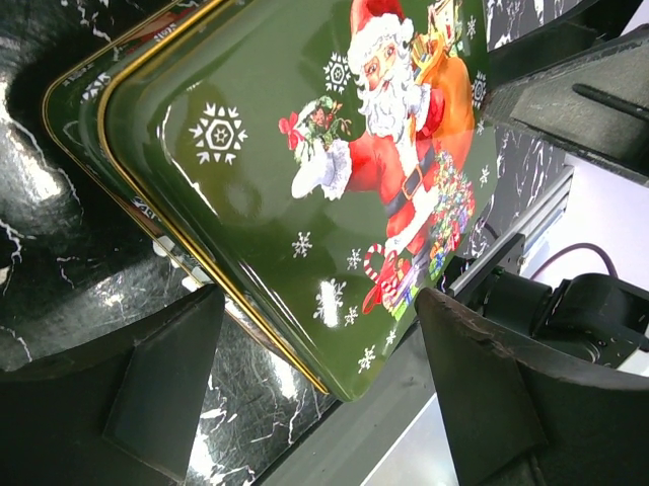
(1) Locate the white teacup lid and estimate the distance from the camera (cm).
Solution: I don't see any white teacup lid in this image.
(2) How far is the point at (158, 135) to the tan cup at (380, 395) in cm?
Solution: I can't see the tan cup here.
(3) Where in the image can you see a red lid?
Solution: I don't see the red lid anywhere in the frame.
(4) Which is the more distant of the glossy tin lid at (233, 192) and the point at (393, 272)?
Solution: The point at (393, 272), by depth.
